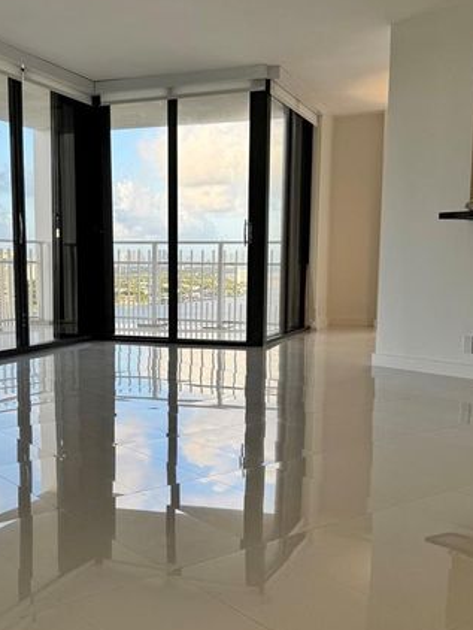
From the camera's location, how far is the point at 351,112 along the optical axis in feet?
28.2

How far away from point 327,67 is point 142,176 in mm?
1996

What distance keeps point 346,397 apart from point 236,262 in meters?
3.07

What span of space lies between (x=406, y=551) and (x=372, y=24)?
14.4 ft

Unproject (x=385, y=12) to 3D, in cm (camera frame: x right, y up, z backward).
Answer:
(102, 209, -517)

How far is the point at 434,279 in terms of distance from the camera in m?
5.31

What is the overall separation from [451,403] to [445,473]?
145 cm

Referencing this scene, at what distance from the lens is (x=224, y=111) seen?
6826 millimetres

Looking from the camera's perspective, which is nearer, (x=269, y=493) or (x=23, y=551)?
(x=23, y=551)

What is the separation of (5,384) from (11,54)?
9.08 ft

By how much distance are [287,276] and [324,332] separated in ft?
3.02

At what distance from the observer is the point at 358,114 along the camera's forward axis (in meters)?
8.68

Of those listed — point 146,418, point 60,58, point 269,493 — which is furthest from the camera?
point 60,58

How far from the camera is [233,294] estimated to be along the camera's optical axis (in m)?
7.49

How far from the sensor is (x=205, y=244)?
282 inches

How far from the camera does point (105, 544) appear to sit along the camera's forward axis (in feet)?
6.76

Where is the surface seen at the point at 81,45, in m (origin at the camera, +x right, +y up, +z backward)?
(-1.26, 2.17, -5.80)

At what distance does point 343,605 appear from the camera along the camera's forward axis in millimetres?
1724

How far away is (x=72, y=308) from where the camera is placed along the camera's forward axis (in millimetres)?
7101

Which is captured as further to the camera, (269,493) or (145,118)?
(145,118)

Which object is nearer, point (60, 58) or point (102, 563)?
point (102, 563)

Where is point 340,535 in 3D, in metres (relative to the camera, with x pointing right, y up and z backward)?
(0.32, -0.67, -2.17)

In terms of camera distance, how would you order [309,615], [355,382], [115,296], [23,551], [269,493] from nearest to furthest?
[309,615] → [23,551] → [269,493] → [355,382] → [115,296]
